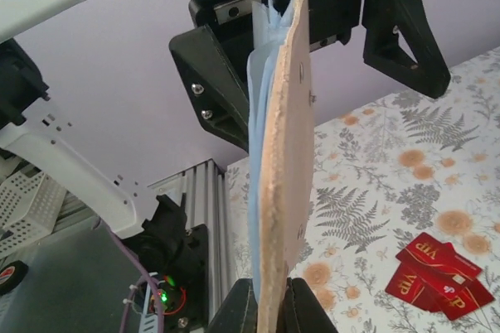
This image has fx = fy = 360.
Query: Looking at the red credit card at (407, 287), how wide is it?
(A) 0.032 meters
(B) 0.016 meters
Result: (A)
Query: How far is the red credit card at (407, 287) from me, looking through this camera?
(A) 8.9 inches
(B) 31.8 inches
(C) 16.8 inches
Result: (C)
